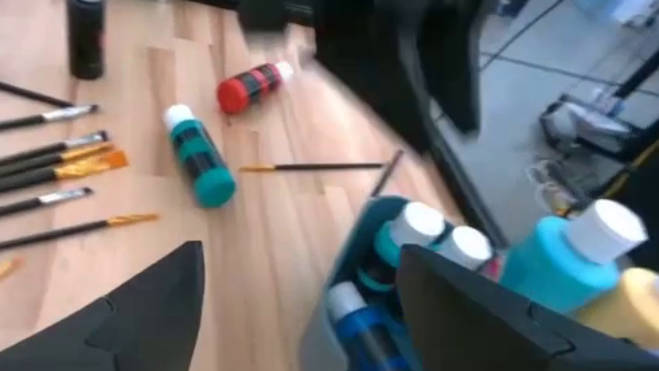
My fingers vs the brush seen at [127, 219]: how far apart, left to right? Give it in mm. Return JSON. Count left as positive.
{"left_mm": 117}
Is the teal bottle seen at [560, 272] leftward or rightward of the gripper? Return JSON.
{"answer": "right"}
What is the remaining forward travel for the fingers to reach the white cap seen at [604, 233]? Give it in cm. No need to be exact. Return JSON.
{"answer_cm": 10}
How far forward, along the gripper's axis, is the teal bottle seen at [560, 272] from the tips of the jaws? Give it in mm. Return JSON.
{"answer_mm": 105}
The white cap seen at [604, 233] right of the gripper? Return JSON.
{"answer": true}
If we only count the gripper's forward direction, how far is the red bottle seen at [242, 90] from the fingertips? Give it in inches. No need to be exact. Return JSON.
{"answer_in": 14}
